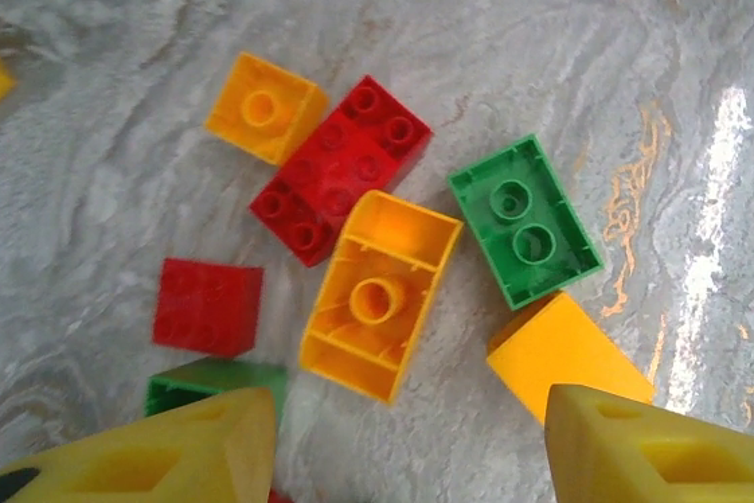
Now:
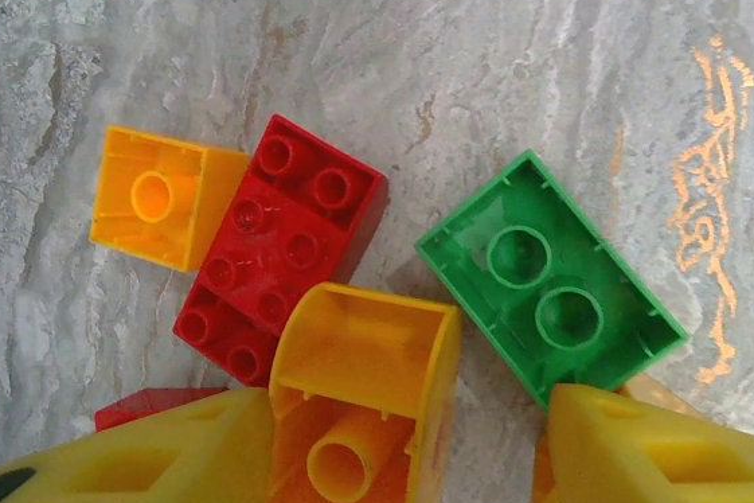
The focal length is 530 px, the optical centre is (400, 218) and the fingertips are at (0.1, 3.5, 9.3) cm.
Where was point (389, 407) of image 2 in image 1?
[419, 262]
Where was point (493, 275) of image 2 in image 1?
[492, 208]
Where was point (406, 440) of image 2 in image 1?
[425, 285]
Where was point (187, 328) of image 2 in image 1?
[265, 203]
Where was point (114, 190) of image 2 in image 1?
[231, 97]
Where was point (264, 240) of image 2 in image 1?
[341, 154]
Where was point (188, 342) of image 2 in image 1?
[261, 214]
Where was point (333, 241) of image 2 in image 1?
[388, 166]
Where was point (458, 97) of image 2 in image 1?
[487, 98]
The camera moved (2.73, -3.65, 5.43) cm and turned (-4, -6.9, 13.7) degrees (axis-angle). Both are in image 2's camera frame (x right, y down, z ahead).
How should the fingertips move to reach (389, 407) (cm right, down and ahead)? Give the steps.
In image 1: (419, 262)
Lens distortion: small
Corrected for the turn = (419, 262) rotated by (4, 6.9, -13.7) degrees = (488, 212)
Parallax in y = 212 - 407 = -195 px
Pixels from centre = 212 - 218 = -6 px
Depth = (focal length × move down - pixels from centre × move ahead) / parallax = (530 × (-3.65) - (-6) × 5.43) / (-195) = (-1934.5 - (-32.58)) / (-195) = -1901.92 / (-195) = 9.8 cm
Right of the camera = (x - centre x) × depth / focal length = (389 - 400) × 9.8 / 530 = -0.2 cm
Down from the camera = (y - centre y) × depth / focal length = (407 - 218) × 9.8 / 530 = 3.5 cm
From the fingertips = (right, down, depth) - fingertips = (-0.2, 3.5, 9.8) - (0.1, 3.5, 9.3) = (-0.3, 0.0, 0.5) cm
Between the fingers? yes
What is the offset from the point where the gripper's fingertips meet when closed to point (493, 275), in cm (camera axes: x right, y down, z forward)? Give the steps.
In image 1: (492, 208)
Lens distortion: small
Corrected for the turn = (492, 208) rotated by (4, 6.9, -13.7) degrees = (550, 140)
Parallax in y = 140 - 275 = -135 px
Pixels from centre = 140 - 218 = -78 px
Depth = (focal length × move down - pixels from centre × move ahead) / parallax = (530 × (-3.65) - (-78) × 5.43) / (-135) = (-1934.5 - (-423.54)) / (-135) = -1510.96 / (-135) = 11.2 cm
Right of the camera = (x - centre x) × depth / focal length = (493 - 400) × 11.2 / 530 = 2.0 cm
Down from the camera = (y - centre y) × depth / focal length = (275 - 218) × 11.2 / 530 = 1.2 cm
From the fingertips = (right, down, depth) - fingertips = (2.0, 1.2, 11.2) - (0.1, 3.5, 9.3) = (1.9, -2.3, 1.9) cm
Between the fingers? no
